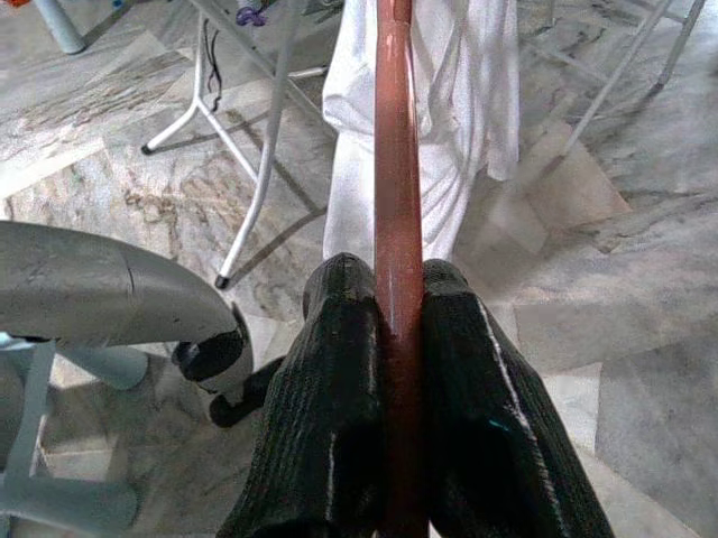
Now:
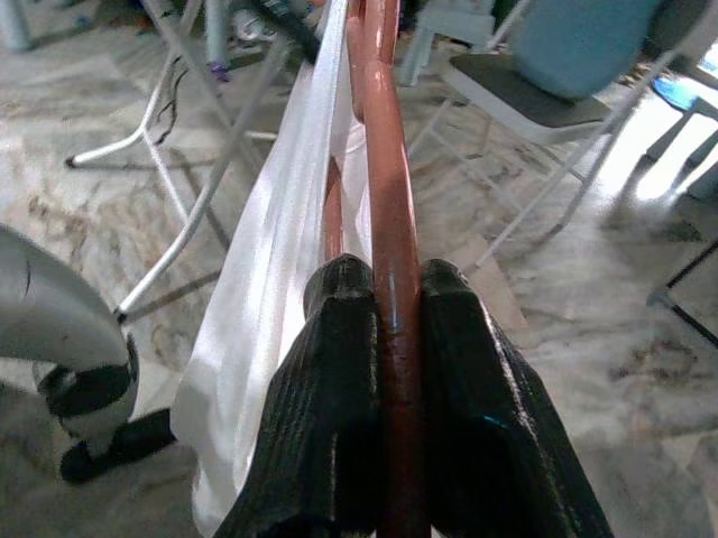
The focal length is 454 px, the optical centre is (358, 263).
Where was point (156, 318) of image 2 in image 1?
[254, 277]
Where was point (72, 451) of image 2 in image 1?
[214, 403]
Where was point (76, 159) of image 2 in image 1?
[150, 145]
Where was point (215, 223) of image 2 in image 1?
[285, 175]
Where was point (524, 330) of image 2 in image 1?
[628, 215]
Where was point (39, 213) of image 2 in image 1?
[134, 203]
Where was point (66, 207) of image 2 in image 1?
[154, 193]
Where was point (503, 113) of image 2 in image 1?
out of view
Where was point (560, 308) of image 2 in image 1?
[669, 183]
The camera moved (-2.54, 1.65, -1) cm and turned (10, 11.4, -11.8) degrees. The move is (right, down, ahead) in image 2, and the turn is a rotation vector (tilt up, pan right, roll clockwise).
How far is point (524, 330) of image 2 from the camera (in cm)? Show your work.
In image 1: (628, 215)
Lens distortion: small
With the camera's turn undone = (628, 215) rotated by (-10, -11.4, 11.8) degrees = (515, 338)
Disparity in x = 515 − 524 = -9 px, too small to triangulate
Depth ≈ 106.5 cm
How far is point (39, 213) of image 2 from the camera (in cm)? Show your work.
In image 1: (134, 203)
Lens distortion: small
With the camera's turn undone = (134, 203) rotated by (-10, -11.4, 11.8) degrees = (25, 220)
Disparity in x = 25 − 39 = -14 px
Pixels from centre = 25 − 358 = -333 px
Depth = (focal length × move right − pixels from centre × move ahead) / disparity = (454 × (-2.54) − (-333) × (-1)) / (-14) = (-1153.16 − 333) / (-14) = -1486.16 / (-14) = 106.2 cm
